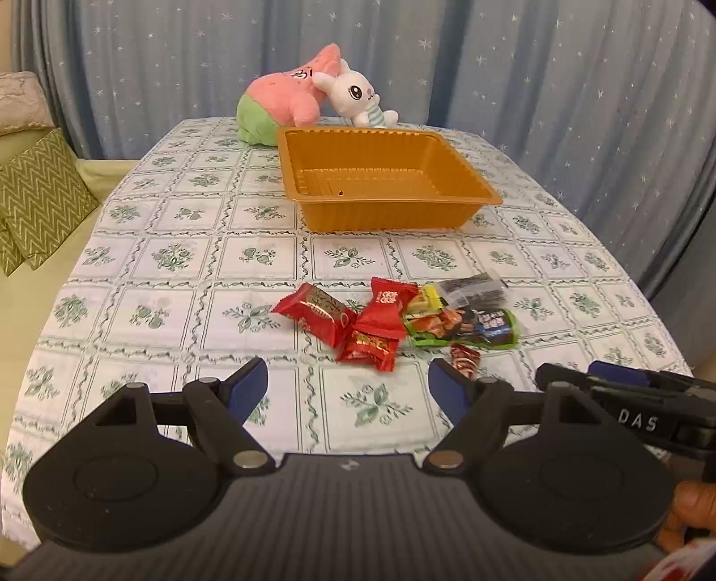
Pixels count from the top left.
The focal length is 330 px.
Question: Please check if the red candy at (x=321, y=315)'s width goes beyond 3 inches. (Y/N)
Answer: N

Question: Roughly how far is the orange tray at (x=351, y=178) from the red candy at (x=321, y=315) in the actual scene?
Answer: 11.8 inches

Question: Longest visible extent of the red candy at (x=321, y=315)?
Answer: 2.4 inches

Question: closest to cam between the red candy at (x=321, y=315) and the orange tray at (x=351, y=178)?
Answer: the red candy

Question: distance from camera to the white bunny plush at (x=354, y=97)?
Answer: 21.7 inches

